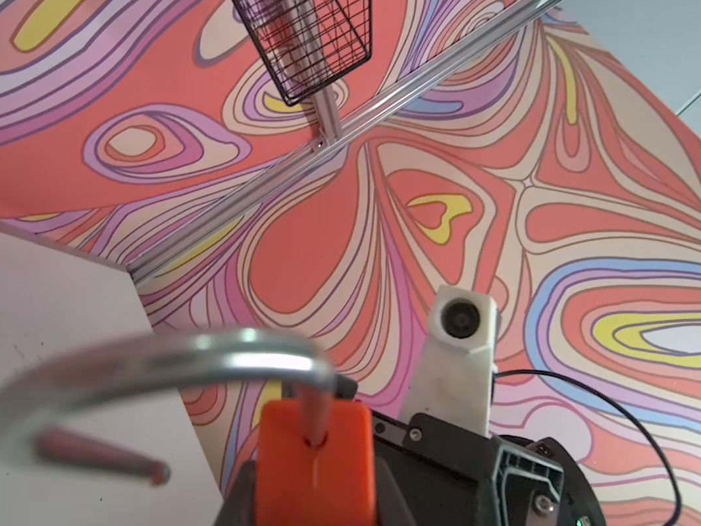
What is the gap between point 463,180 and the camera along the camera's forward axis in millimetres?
802

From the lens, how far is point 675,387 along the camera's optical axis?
703 mm

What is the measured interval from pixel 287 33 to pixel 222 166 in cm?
28.4

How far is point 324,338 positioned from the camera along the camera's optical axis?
0.773 meters

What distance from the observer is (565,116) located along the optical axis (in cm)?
81.2

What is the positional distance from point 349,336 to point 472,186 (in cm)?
32.7

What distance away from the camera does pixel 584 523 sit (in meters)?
0.278

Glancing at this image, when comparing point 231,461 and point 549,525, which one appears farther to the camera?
point 231,461

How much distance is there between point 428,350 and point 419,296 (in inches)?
19.63

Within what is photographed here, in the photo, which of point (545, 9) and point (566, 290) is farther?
point (545, 9)

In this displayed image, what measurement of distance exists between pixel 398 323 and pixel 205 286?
1.194 ft

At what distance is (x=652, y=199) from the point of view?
2.500ft

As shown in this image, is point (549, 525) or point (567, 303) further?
point (567, 303)

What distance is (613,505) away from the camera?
68.4 centimetres

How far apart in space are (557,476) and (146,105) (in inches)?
21.82

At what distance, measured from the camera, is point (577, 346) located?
2.382 ft

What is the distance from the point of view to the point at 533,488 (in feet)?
0.664

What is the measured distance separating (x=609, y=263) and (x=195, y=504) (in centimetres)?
70.8

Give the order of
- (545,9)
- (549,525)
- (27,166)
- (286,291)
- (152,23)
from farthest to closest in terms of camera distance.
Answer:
(545,9) → (286,291) → (27,166) → (152,23) → (549,525)

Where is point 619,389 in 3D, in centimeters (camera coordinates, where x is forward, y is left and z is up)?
(71.0, -39.4, -17.3)

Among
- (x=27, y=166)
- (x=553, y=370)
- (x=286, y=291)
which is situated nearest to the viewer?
(x=27, y=166)

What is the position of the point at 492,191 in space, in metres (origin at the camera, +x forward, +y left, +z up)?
(0.792, -0.242, 0.119)

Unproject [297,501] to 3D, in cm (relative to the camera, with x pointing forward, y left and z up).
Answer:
(7.7, 0.9, -3.8)
